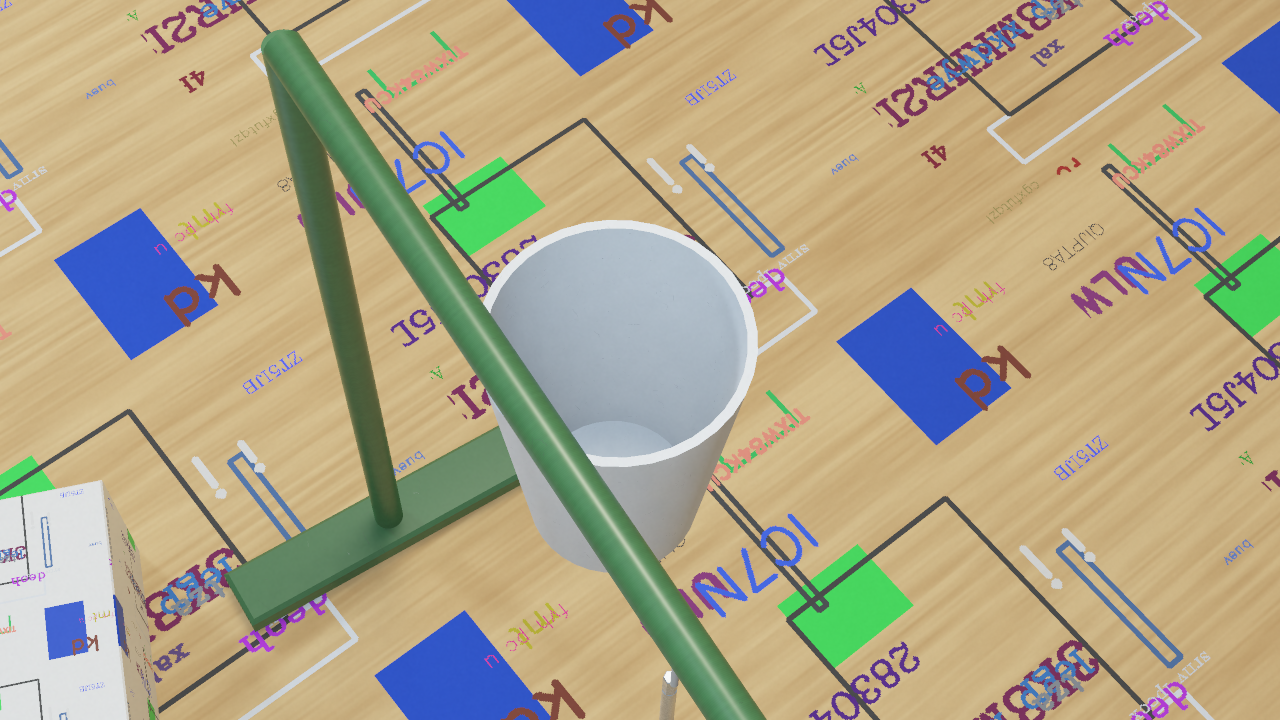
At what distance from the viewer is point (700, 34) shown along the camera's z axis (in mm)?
1085

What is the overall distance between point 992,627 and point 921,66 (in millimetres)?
328

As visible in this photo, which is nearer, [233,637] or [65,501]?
[65,501]

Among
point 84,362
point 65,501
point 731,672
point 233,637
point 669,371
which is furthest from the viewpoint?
point 84,362

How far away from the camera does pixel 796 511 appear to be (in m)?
0.947

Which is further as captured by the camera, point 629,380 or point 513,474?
point 513,474

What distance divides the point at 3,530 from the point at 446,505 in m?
0.203

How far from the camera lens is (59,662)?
2.684 ft

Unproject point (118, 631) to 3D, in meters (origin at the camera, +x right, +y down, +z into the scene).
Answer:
(-0.221, 0.115, 0.826)

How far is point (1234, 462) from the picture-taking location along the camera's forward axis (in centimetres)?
96.5

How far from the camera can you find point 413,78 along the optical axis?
1.066 metres

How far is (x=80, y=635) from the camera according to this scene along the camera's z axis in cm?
82.4

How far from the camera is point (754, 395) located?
38.48 inches

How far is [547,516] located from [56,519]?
317 mm

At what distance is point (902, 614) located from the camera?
923mm

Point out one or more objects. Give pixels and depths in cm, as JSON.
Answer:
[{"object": "cup", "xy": [628, 369], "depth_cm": 65.5}]

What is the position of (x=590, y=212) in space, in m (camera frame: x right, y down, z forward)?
(-0.026, -0.078, 1.027)

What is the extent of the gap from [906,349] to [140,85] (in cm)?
43.7
